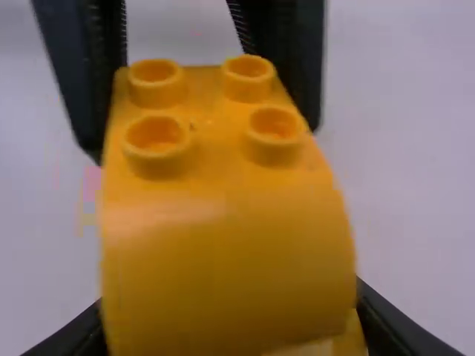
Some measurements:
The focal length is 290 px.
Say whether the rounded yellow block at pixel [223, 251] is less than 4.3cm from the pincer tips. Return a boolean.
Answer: False
